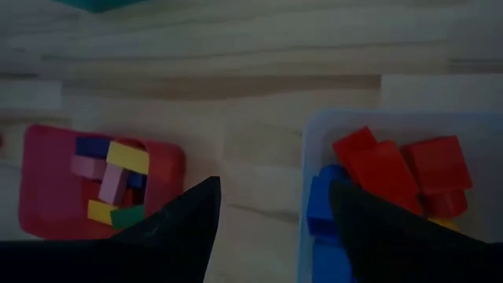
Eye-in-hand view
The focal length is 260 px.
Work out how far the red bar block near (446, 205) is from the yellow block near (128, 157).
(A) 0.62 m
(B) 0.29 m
(B)
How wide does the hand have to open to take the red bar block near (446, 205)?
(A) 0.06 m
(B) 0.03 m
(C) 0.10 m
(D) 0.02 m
(D)
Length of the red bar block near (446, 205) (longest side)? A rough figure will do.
0.03 m
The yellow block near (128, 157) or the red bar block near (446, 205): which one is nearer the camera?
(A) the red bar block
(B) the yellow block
(A)
